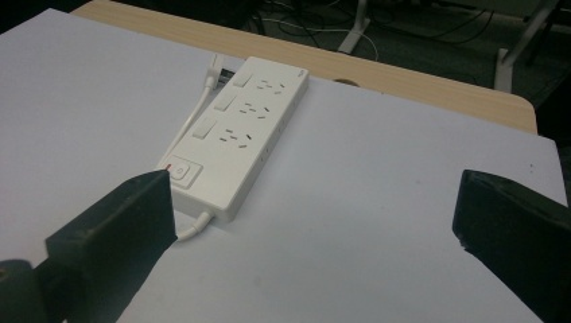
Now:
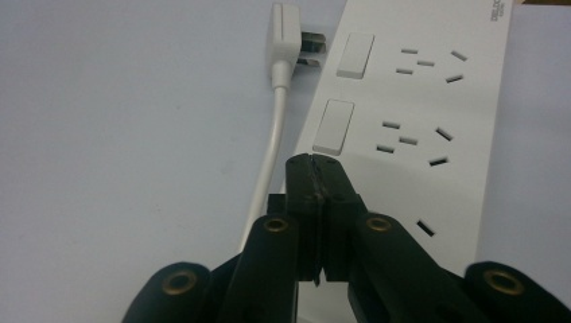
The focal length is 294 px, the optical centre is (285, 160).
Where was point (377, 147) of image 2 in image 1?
[240, 110]
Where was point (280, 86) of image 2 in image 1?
[208, 86]
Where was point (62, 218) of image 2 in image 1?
[69, 133]
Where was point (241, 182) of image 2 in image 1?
[178, 126]
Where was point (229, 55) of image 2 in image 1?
[187, 75]
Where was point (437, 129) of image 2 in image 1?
[265, 107]
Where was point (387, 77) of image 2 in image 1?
[252, 88]
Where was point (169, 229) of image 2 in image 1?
[134, 141]
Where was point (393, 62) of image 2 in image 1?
[257, 84]
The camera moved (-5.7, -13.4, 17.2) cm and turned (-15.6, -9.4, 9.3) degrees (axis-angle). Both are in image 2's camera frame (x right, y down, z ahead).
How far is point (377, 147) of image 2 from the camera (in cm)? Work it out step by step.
Match in image 1: (240, 110)
Lens distortion: small
Without the rotation = (240, 110) rotated by (15.6, 9.4, -9.3) degrees = (272, 28)
Parallax in y = 28 - 147 = -119 px
Pixels from centre = 28 - 160 = -132 px
Depth = (focal length * move down - pixels from centre * move ahead) / parallax = (294 * (-13.4) - (-132) * 17.2) / (-119) = (-3939.6 - (-2270.4)) / (-119) = -1669.2 / (-119) = 14.0 cm
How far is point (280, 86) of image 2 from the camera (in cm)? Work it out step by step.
Match in image 1: (208, 86)
Lens distortion: small
Without the rotation = (208, 86) rotated by (15.6, 9.4, -9.3) degrees = (234, 8)
Parallax in y = 8 - 86 = -78 px
Pixels from centre = 8 - 160 = -152 px
Depth = (focal length * move down - pixels from centre * move ahead) / parallax = (294 * (-13.4) - (-152) * 17.2) / (-78) = (-3939.6 - (-2614.4)) / (-78) = -1325.2 / (-78) = 17.0 cm
